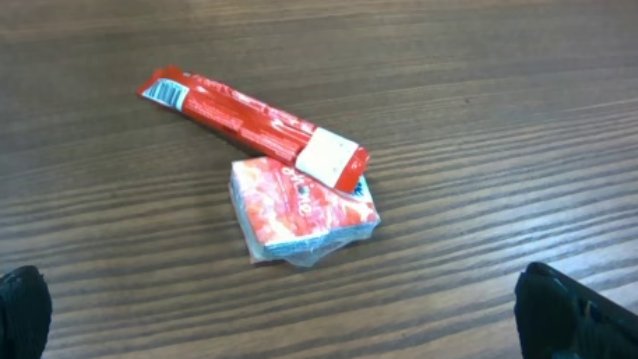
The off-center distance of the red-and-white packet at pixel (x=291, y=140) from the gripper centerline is 0.4 centimetres to the right.
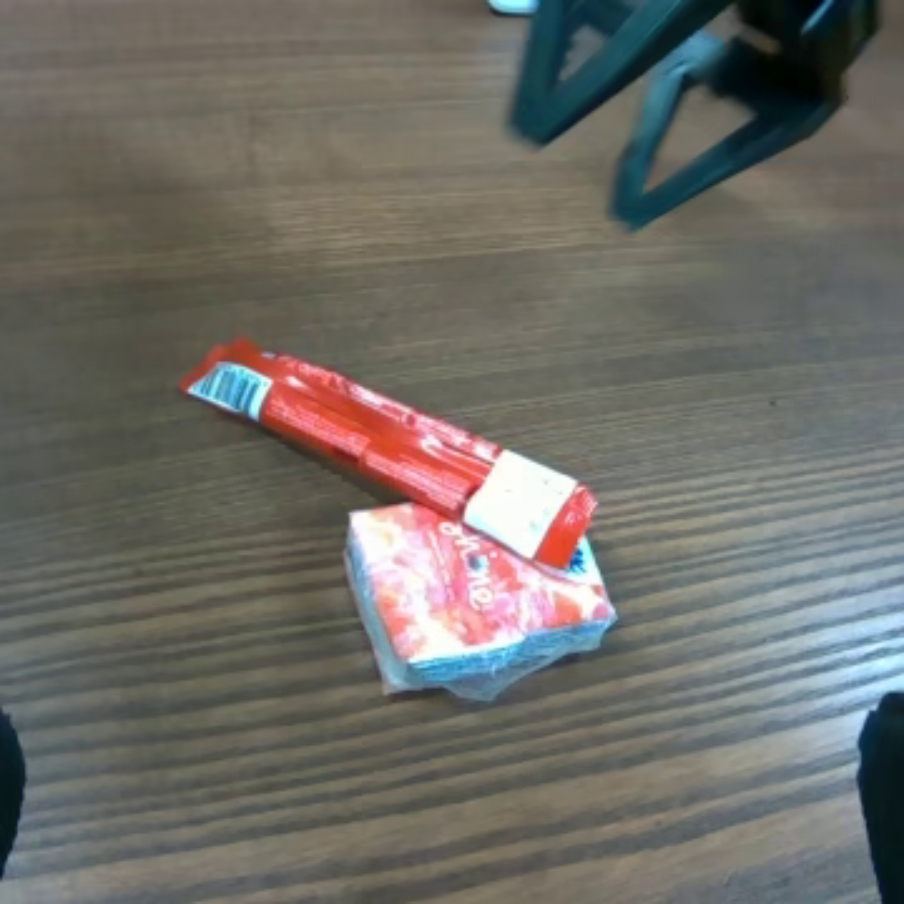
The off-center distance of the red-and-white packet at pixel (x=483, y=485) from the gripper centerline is 1.2 centimetres to the right.
